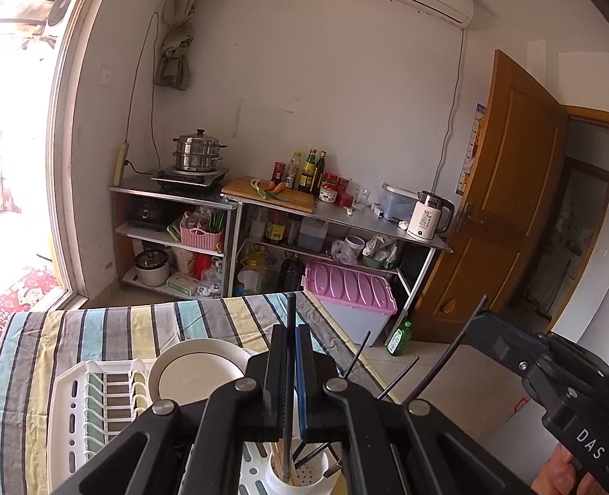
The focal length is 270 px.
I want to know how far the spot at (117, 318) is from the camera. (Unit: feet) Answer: 1.3
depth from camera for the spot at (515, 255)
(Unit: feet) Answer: 4.6
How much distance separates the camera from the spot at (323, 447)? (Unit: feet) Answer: 0.8
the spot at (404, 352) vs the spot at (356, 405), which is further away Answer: spot at (404, 352)
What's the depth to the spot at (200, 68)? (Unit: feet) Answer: 4.3
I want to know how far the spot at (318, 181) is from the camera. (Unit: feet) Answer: 5.1
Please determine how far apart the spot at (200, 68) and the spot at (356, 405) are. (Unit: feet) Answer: 6.0
